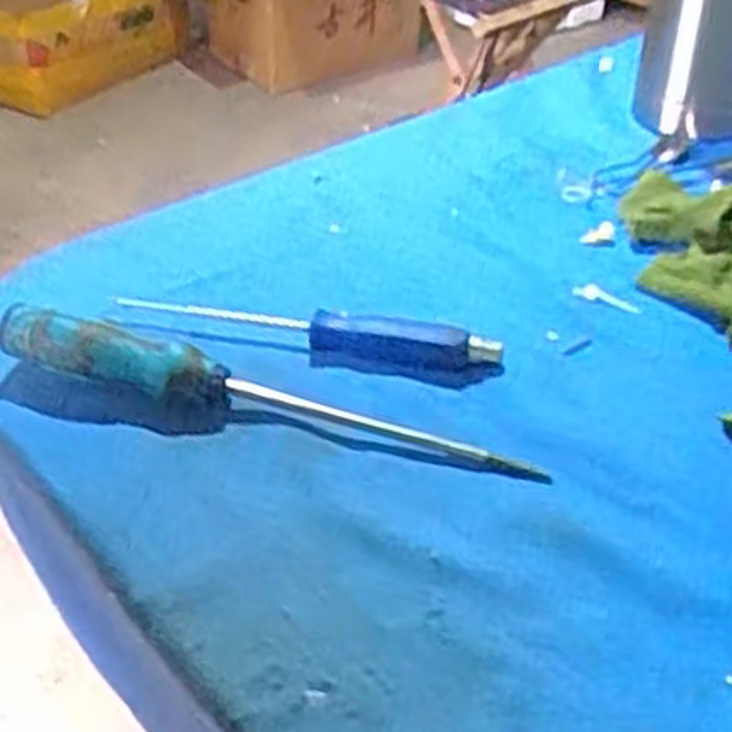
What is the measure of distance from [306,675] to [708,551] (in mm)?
164

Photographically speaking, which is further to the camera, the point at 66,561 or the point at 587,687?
the point at 66,561

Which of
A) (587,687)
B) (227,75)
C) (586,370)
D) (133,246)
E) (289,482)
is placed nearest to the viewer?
(587,687)

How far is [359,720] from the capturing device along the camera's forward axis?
0.381 meters

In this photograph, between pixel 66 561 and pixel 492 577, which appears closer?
pixel 492 577

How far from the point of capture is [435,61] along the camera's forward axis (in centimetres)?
200.8

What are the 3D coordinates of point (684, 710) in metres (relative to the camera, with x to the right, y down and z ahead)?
(0.107, 0.116, 0.387)

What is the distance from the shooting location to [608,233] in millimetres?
617

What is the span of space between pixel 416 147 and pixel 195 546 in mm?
360

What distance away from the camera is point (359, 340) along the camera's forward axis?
0.531 meters

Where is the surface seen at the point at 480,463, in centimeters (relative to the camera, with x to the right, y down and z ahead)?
(4.8, 4.1, 47.3)

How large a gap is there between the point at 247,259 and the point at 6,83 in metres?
1.657

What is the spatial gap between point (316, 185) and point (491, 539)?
0.290 m

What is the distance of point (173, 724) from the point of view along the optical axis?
49.1 cm

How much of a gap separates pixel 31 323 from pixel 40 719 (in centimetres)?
73.4

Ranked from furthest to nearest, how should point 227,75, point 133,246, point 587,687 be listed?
point 227,75, point 133,246, point 587,687

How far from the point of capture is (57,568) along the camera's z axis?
49.4 cm

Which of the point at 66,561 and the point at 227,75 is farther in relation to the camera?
the point at 227,75

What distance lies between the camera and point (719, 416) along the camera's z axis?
1.636 ft

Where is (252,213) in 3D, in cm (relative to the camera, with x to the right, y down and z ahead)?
(-6.6, -8.9, 64.8)

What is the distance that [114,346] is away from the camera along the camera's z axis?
49.9cm

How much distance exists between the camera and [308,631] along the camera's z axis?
40.7 centimetres

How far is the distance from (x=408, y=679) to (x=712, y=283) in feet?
0.936
